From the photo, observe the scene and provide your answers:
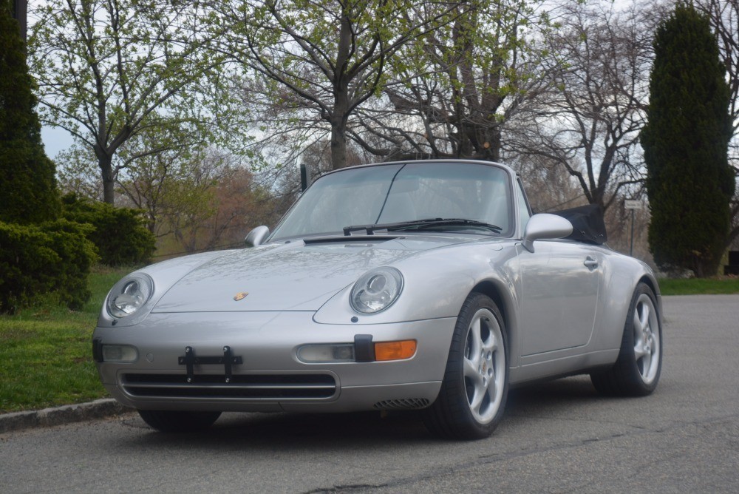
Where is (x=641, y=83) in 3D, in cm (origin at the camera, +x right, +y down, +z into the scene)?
(942, -568, 3303)

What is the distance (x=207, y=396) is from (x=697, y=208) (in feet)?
81.9

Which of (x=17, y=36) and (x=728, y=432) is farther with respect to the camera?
(x=17, y=36)

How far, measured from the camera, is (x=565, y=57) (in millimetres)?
25484

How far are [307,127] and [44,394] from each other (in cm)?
1682

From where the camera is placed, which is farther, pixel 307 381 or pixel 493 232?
pixel 493 232

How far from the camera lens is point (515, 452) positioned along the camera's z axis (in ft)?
14.6

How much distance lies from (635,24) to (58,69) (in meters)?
19.2

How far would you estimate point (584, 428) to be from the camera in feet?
16.9

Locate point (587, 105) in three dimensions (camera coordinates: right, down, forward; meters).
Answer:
(7.14, -4.63, 31.16)

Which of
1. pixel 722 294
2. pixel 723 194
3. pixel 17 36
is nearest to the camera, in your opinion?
pixel 17 36

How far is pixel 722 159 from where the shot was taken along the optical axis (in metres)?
27.5

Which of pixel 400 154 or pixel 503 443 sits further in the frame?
pixel 400 154

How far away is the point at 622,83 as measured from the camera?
107 feet

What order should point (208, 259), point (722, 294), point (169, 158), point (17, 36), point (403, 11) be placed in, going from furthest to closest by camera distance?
1. point (169, 158)
2. point (722, 294)
3. point (403, 11)
4. point (17, 36)
5. point (208, 259)

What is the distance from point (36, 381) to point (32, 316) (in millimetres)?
4273

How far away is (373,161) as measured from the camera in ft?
91.5

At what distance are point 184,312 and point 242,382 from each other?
0.48m

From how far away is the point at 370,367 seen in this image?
4.25 meters

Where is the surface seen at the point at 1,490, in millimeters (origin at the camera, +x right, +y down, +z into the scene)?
(-1498, 992, 3881)

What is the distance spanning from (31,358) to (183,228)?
43754 mm

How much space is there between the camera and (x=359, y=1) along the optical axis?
15039 mm

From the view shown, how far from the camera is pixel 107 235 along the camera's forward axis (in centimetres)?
2145
